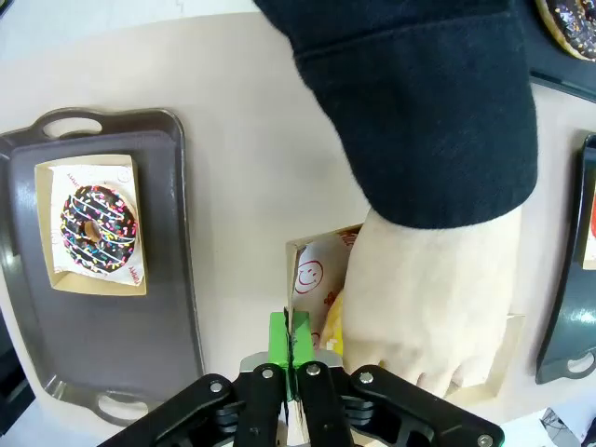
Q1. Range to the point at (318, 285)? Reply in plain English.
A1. Approximately 16.5 centimetres.

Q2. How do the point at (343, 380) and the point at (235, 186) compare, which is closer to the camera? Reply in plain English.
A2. Closer: the point at (343, 380)

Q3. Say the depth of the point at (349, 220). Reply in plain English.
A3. Close to 35.1 centimetres.

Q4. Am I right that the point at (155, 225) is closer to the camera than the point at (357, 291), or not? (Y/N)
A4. N

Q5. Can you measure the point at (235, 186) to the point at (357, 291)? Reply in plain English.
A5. Roughly 21.8 centimetres.

